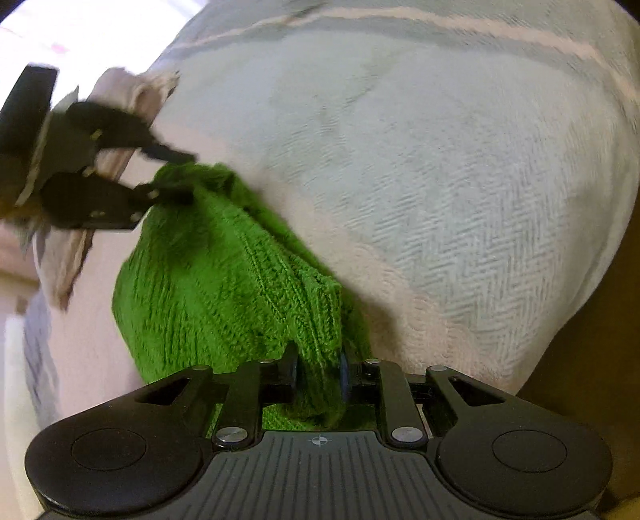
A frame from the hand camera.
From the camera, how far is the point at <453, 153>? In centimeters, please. 18.0
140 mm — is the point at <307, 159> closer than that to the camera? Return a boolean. False
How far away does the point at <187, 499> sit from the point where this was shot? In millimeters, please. 37
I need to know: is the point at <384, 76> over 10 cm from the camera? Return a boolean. True
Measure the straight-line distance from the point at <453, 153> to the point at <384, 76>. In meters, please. 0.122
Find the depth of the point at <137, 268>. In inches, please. 9.3
